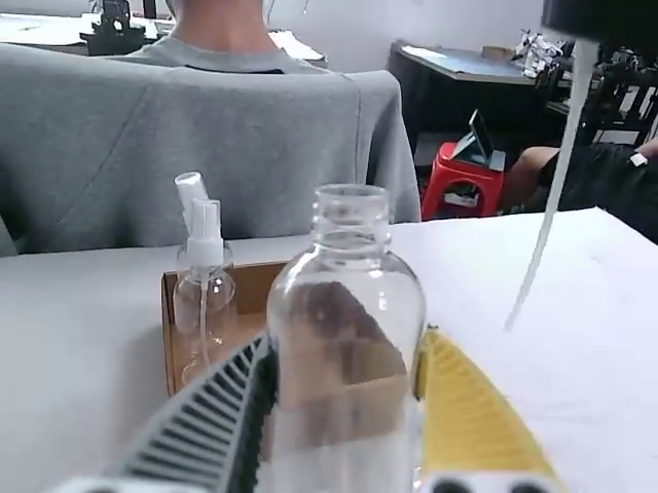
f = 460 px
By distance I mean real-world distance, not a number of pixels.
How far do you reckon the point at (130, 210) is from the point at (167, 260)?
0.064 m.

From where this photo was taken, how far away is the point at (151, 338)?
0.391 m.

Give me the depth of the point at (287, 141).
0.500 m.

What's the z-distance of the point at (115, 22) from the camera?
0.974 m.

How far does the point at (167, 260) lie from the point of view of this shot?
0.488 m.

Determine whether the point at (130, 210) is positioned farther from the camera than the point at (520, 403). True or false?
True.

